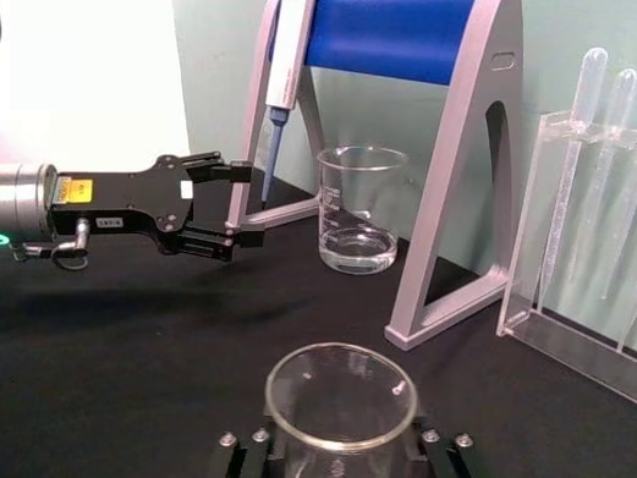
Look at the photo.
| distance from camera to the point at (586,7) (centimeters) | 36.3 |
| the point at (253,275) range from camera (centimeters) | 50.0 |
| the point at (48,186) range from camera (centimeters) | 33.5 |
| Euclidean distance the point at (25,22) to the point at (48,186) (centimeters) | 70.4 |
